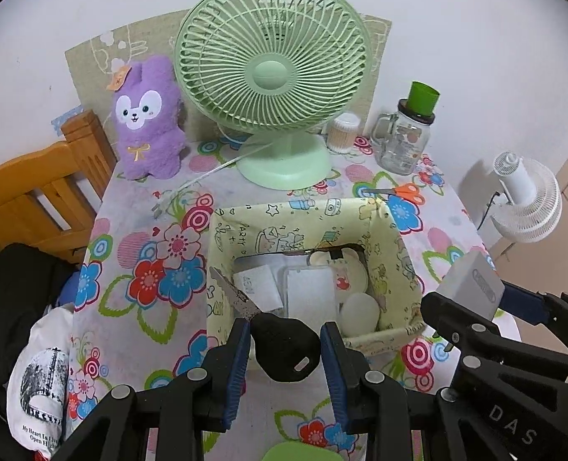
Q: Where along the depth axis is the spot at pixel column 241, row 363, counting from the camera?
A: 8.6 centimeters
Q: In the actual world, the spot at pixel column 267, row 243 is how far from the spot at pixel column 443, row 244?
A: 30.0 centimeters
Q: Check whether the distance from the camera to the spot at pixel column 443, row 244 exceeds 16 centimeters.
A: yep
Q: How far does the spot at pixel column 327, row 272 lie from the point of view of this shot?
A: 27.8 centimeters
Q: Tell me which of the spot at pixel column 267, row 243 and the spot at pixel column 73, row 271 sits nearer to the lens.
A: the spot at pixel column 267, row 243
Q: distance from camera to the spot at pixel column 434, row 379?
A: 24.8 centimeters
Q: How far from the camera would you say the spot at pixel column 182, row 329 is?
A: 27.8 centimeters
